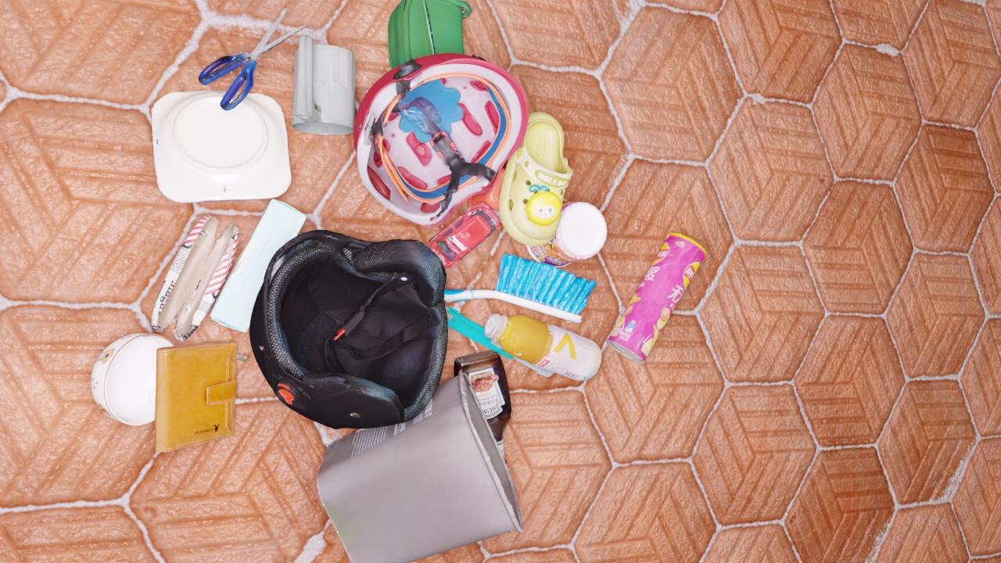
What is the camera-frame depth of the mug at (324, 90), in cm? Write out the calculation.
Opposite edges: (326, 44), (323, 134)
Actual size across the view ≈ 11.9 cm
Apparent size = √((326 - 323)² + (134 - 44)²) = 90 px
Focal length ≈ 720 px
Distance from the camera = focal length × actual size / apparent size = 720 × 11.9 / 90 = 95.2 cm
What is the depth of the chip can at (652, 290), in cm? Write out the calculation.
Opposite edges: (692, 238), (623, 355)
Actual size across the view ≈ 22.0 cm
Apparent size = √((692 - 623)² + (355 - 238)²) = 136 px
Distance from the camera = focal length × actual size / apparent size = 720 × 22.0 / 136 = 116.5 cm
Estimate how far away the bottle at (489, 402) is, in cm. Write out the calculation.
Opposite edges: (454, 365), (503, 450)
Actual size across the view ≈ 14.9 cm
Apparent size = √((503 - 454)² + (450 - 365)²) = 98 px
Distance from the camera = focal length × actual size / apparent size = 720 × 14.9 / 98 = 109.5 cm
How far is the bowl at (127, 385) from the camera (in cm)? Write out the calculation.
Opposite edges: (136, 333), (136, 425)
Actual size across the view ≈ 11.5 cm
Apparent size = 425 - 333 = 92 px
Distance from the camera = focal length × actual size / apparent size = 720 × 11.5 / 92 = 90.0 cm
